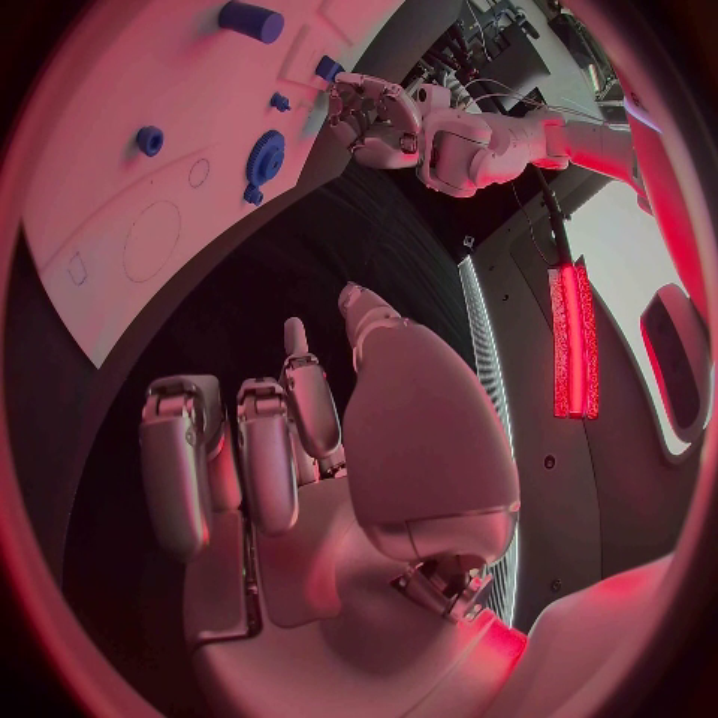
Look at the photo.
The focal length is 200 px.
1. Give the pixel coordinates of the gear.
(267, 154)
